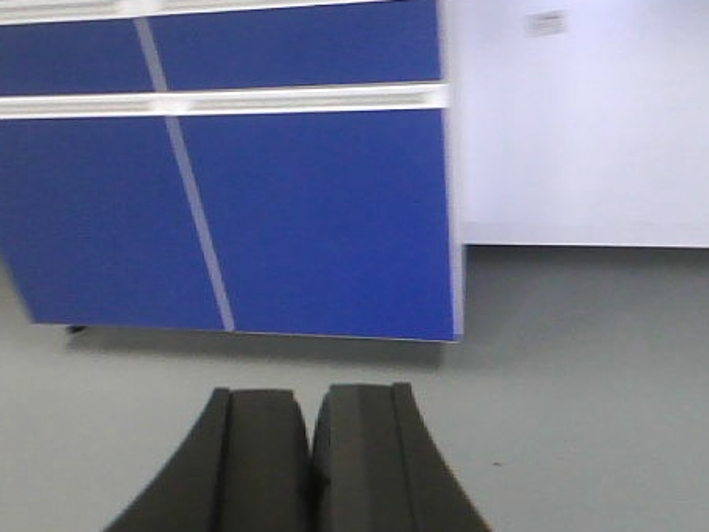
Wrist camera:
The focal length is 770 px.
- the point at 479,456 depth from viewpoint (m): 1.168
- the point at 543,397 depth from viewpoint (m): 1.250
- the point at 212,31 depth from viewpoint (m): 0.970
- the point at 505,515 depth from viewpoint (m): 1.087
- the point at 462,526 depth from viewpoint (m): 0.085
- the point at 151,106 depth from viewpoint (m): 1.055
